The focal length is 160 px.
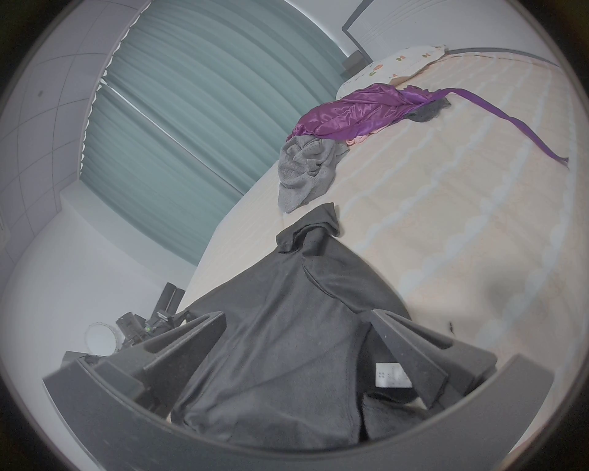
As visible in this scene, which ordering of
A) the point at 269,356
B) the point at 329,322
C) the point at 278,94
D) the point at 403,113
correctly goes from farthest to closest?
the point at 278,94 > the point at 403,113 > the point at 269,356 > the point at 329,322

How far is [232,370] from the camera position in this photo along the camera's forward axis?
20.3 cm

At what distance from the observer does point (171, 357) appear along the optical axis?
0.043 m

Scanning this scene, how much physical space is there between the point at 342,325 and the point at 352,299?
0.029 meters

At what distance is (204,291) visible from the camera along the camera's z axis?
572 millimetres

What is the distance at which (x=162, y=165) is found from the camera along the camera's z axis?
1.363 meters

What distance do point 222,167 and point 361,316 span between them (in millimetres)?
1746

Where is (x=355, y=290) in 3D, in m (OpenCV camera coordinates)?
(0.060, 0.053, 0.144)

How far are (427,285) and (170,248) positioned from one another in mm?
2872

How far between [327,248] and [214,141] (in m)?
1.652

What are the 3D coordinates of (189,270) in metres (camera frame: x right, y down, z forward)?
(-1.701, 0.566, 2.282)

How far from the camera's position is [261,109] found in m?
1.171

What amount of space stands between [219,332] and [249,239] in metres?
0.444

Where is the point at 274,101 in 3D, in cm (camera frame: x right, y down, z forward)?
(-17.2, -118.1, 113.4)

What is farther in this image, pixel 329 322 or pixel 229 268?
pixel 229 268

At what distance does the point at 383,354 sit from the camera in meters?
0.102

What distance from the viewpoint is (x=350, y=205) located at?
24.7 centimetres

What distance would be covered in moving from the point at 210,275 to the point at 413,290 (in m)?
0.717

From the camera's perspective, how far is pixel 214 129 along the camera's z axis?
4.057 ft

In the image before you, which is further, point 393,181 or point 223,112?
point 223,112

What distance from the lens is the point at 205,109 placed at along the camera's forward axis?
3.619 ft

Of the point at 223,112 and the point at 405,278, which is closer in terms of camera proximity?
the point at 405,278

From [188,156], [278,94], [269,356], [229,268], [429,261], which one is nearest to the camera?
[429,261]
